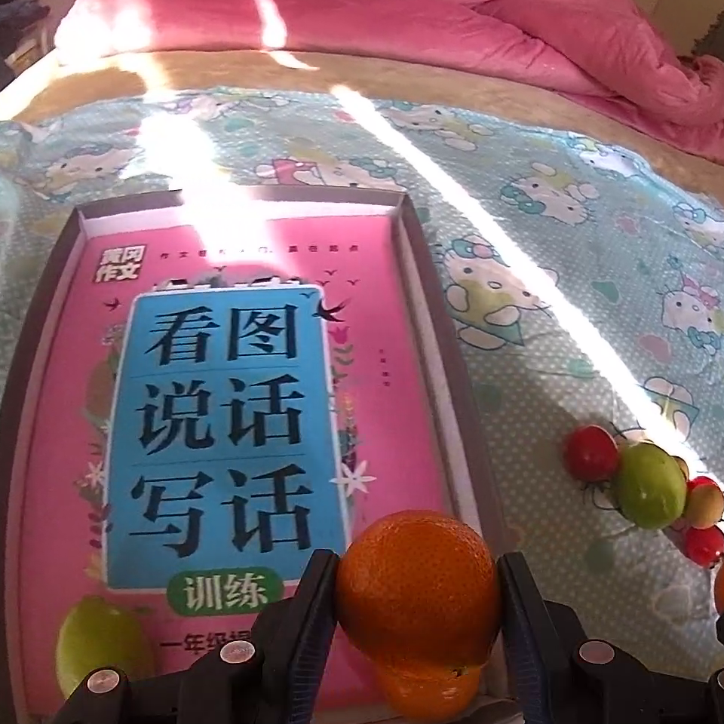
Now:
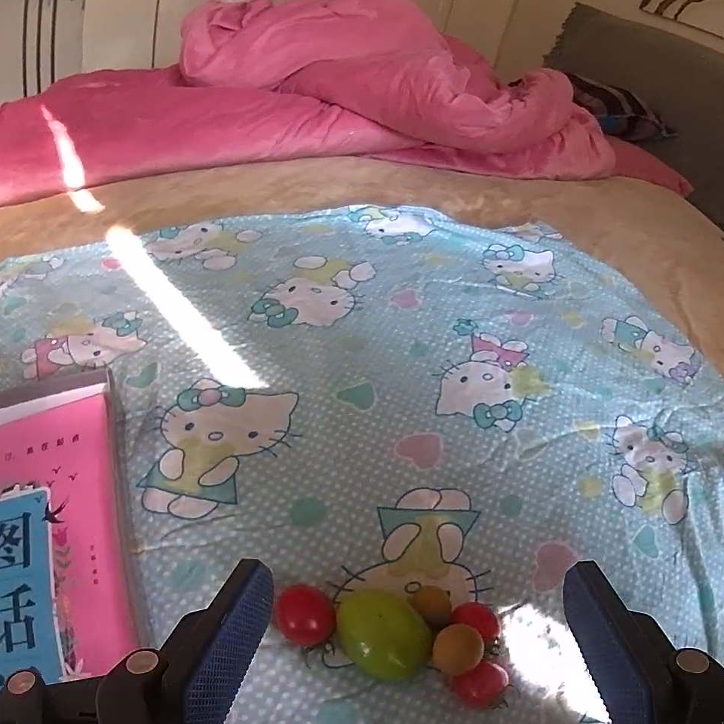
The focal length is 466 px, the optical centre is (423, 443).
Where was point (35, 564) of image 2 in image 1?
[305, 356]
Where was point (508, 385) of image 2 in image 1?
[710, 320]
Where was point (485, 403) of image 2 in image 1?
[695, 327]
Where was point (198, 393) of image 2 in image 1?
[471, 245]
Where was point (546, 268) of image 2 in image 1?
[721, 236]
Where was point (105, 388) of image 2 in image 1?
[394, 210]
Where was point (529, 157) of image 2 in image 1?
[696, 135]
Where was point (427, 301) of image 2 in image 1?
[643, 232]
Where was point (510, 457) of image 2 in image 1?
[715, 375]
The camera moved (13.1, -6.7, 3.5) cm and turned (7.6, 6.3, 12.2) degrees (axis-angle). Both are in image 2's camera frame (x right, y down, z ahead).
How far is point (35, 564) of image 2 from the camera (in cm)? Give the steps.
In image 1: (305, 356)
Lens distortion: too large to triangulate
Depth ≈ 19.1 cm
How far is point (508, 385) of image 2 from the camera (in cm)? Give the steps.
In image 1: (710, 320)
Lens distortion: too large to triangulate
Depth ≈ 36.9 cm
